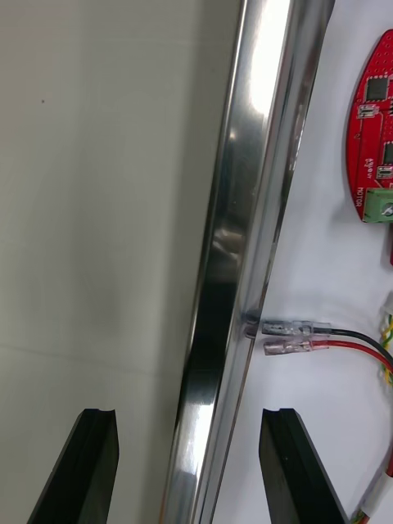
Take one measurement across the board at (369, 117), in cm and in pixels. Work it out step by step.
Real size ≈ 4.7 cm
Endpoints: (369, 57), (369, 222)
Size in pixels = 222 − 57 = 165 px
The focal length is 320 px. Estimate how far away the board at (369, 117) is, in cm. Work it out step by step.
Distance = focal length × real size / size in pixels = 320 × 4.7 / 165 = 9.1 cm
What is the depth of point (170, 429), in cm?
13.5
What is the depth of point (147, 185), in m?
0.10
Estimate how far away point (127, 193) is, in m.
0.11
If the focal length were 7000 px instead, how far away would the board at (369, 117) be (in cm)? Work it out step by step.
Distance = focal length × real size / size in pixels = 7000 × 4.7 / 165 = 199.4 cm
